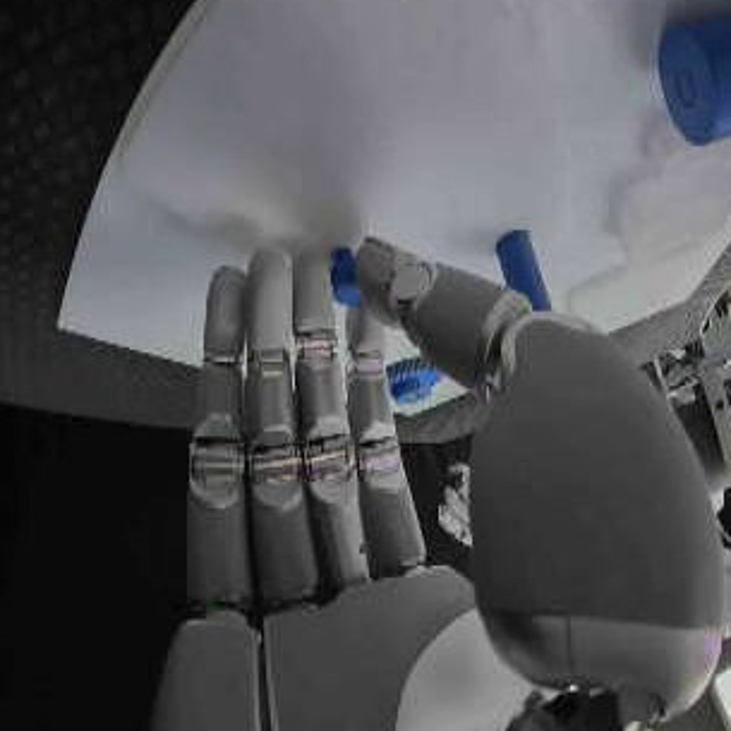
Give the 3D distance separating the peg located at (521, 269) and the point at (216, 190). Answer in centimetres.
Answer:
I'd say 11.5 cm.
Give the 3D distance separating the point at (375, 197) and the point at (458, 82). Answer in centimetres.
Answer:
I'd say 4.3 cm.
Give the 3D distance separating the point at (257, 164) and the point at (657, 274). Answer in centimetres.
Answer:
I'd say 26.8 cm.
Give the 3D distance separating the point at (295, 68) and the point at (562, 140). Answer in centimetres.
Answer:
I'd say 9.4 cm.
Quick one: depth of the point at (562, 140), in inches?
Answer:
Estimated at 3.7 in.
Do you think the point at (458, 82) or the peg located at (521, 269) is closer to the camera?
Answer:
The point at (458, 82), it seems.
